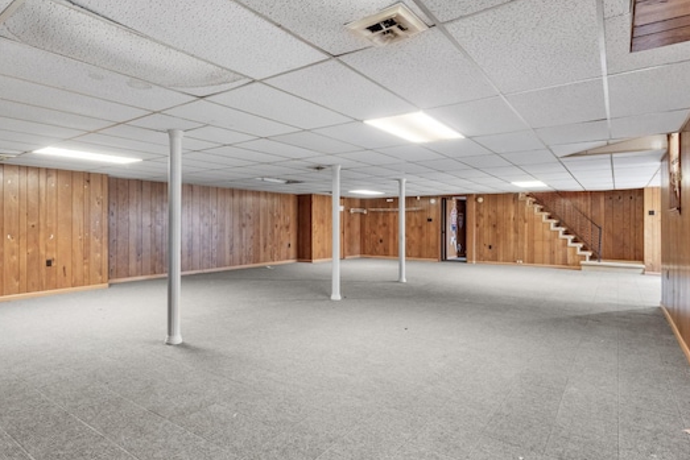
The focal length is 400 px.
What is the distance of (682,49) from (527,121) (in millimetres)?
1672

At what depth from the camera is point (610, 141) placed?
4971 millimetres

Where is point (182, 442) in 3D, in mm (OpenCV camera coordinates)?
(-941, 1226, 2315)

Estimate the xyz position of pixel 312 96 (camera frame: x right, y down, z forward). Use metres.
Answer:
(-0.27, -1.06, 3.14)

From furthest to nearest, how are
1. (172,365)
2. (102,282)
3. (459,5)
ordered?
(102,282) → (172,365) → (459,5)

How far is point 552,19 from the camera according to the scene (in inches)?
77.9

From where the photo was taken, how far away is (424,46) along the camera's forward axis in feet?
7.40

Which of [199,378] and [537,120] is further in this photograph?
[537,120]

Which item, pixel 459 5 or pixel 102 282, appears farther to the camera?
pixel 102 282

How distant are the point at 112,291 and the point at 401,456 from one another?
690 centimetres

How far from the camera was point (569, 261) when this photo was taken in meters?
12.0

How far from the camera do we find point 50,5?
1776 millimetres

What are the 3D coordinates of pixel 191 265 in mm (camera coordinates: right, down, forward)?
(-3865, 890, 9970)

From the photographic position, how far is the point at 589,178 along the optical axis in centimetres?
900

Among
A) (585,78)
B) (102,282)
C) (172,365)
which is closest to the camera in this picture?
(585,78)

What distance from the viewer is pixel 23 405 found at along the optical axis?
2.74 metres

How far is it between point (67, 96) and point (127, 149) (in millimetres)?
2374

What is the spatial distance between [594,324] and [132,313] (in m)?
6.18

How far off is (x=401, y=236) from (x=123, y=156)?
19.2 ft

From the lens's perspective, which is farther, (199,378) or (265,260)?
(265,260)

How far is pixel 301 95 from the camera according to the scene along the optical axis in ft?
10.2

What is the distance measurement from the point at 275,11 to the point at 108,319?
16.0ft

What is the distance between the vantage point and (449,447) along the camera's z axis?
232 cm
